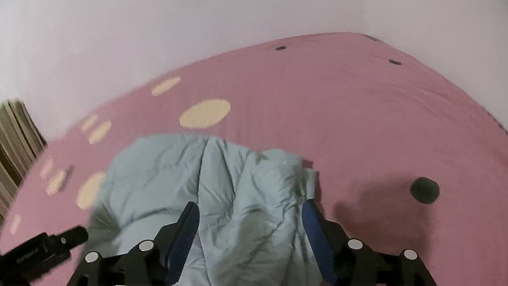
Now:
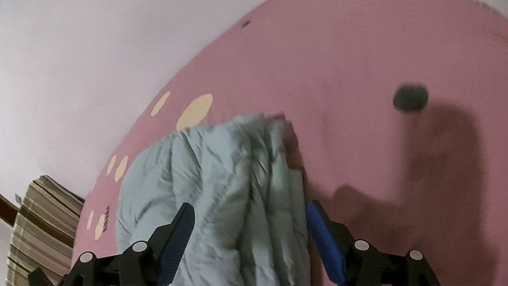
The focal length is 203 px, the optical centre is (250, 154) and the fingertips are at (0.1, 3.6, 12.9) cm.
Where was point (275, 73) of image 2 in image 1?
[307, 113]
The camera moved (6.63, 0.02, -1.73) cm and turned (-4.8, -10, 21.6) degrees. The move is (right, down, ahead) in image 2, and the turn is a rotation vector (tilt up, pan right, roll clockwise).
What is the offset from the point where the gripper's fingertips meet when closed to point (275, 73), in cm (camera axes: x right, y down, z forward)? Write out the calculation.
Match in image 1: (307, 113)
Lens distortion: small
With the camera's turn undone = (307, 113) rotated by (4.8, 10, -21.6) degrees = (324, 65)
Shift in x = 324 - 275 = 49 px
Pixels from centre = 324 - 250 = 74 px
Depth = (focal length * move right - pixels from centre * move ahead) / shift = (203 * 6.63 - 74 * (-1.73)) / 49 = (1345.89 - (-128.02)) / 49 = 1473.91 / 49 = 30.1 cm
Right of the camera ~ 4.0 cm
Down from the camera ~ -13.0 cm
Offset = (right, down, depth) - fingertips = (4.0, -13.0, 30.1) - (0.1, 3.6, 12.9) = (3.9, -16.6, 17.2) cm
Between the fingers? no
